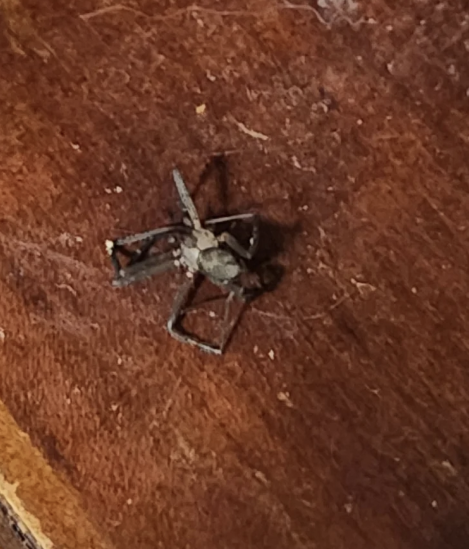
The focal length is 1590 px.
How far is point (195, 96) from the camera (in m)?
0.213
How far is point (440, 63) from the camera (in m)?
0.213
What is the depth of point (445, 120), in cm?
21.2
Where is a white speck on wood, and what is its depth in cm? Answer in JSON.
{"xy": [250, 131], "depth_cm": 21.3}
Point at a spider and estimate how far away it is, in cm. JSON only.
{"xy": [193, 261], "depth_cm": 20.8}
